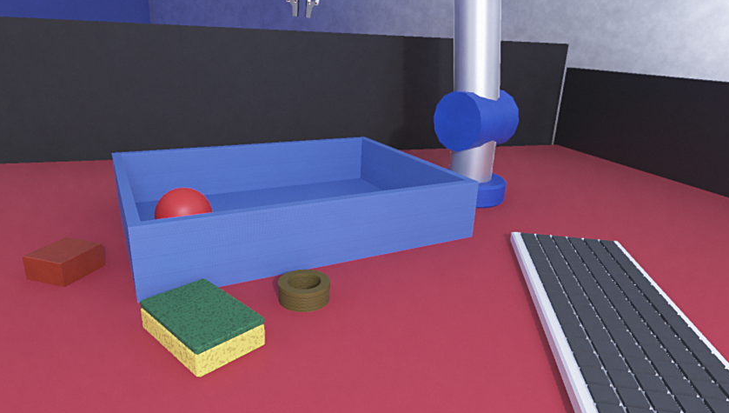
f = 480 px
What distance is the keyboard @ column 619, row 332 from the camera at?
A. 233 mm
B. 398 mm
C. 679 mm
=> B. 398 mm
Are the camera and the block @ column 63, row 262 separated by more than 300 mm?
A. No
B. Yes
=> B. Yes
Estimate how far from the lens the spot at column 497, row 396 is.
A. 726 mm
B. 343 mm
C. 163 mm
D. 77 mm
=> B. 343 mm
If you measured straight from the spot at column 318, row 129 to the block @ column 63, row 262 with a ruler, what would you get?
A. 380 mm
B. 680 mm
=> B. 680 mm
